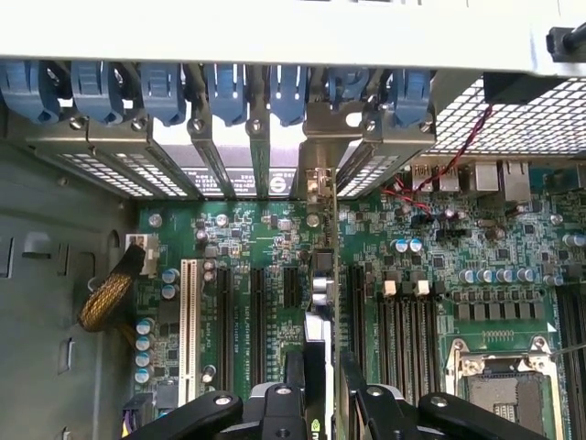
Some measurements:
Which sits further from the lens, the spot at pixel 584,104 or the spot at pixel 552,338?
spot at pixel 552,338

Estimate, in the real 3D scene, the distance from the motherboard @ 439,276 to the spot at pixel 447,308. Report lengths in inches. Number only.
0.8

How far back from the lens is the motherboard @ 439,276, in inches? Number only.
9.3

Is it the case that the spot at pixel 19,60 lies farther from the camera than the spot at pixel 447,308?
No.

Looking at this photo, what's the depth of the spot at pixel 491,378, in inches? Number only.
9.0

